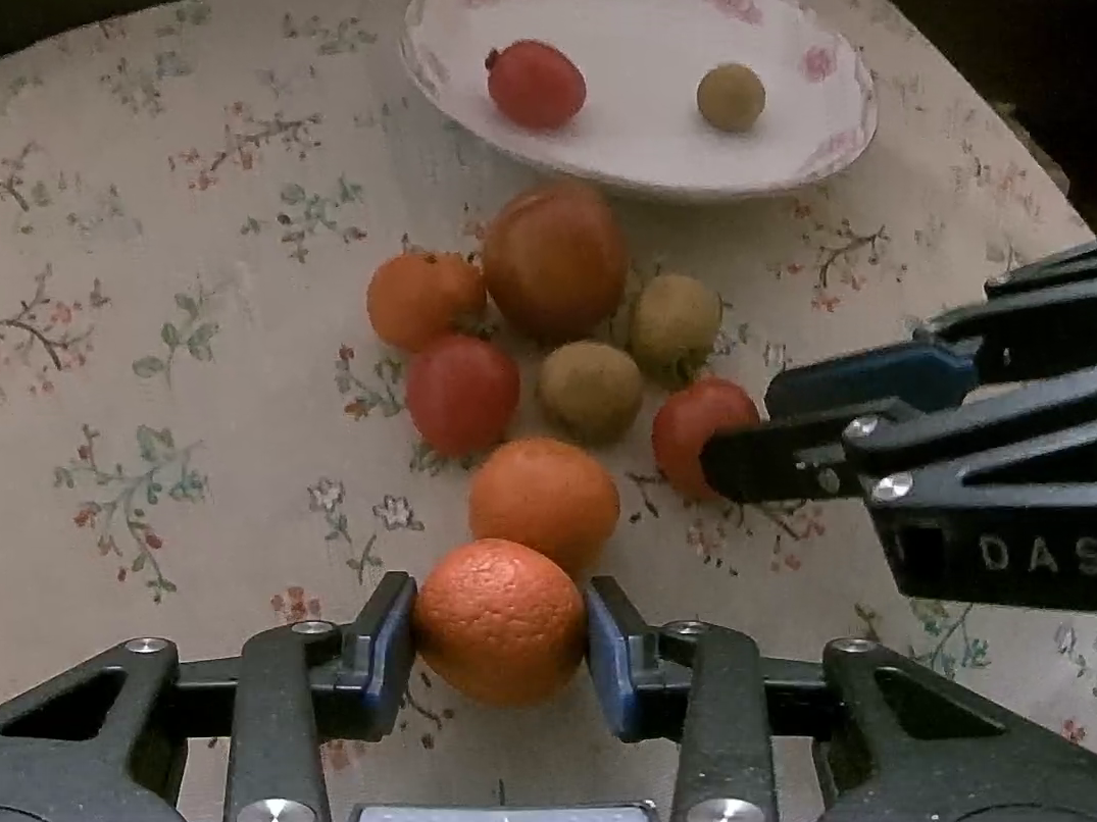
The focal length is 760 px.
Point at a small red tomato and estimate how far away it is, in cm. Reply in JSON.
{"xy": [458, 384], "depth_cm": 18.9}
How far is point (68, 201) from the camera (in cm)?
24.6
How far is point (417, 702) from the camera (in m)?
0.17
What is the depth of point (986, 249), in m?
0.26
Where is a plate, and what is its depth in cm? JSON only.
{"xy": [646, 16], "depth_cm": 30.8}
